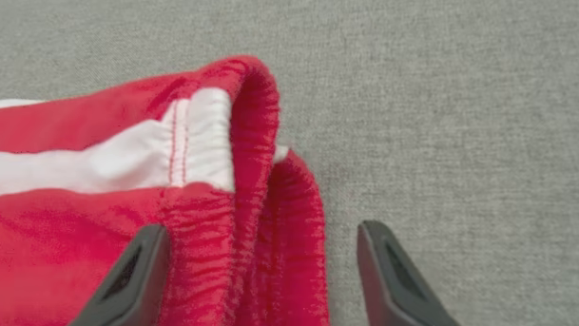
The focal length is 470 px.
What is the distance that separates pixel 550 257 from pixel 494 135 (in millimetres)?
41

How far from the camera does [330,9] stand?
205 mm

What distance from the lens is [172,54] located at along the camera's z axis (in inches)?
8.32

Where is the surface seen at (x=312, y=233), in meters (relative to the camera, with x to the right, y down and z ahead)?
(0.006, 0.020, 0.131)

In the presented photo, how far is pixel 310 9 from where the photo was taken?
209 millimetres

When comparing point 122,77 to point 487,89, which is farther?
point 122,77

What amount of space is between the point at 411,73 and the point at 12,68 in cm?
20.2

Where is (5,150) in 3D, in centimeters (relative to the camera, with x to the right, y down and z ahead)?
(-10.2, -0.5, 16.2)

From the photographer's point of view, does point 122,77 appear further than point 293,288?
Yes

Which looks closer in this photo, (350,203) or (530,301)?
(530,301)

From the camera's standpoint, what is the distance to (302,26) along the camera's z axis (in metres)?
0.20

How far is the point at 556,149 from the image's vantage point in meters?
0.14

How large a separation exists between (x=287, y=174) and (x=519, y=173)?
6.6cm

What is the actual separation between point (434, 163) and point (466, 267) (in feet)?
0.11

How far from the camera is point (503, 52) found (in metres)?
0.17

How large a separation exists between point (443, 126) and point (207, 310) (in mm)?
97

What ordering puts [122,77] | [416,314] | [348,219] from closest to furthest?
[416,314]
[348,219]
[122,77]

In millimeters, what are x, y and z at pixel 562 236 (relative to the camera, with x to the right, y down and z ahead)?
(70, 19, 124)

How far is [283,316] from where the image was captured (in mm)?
120

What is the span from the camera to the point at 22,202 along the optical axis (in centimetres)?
13.3

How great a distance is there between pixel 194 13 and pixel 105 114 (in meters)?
0.11

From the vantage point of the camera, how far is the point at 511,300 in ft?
0.39

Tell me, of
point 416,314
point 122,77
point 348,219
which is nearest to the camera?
point 416,314
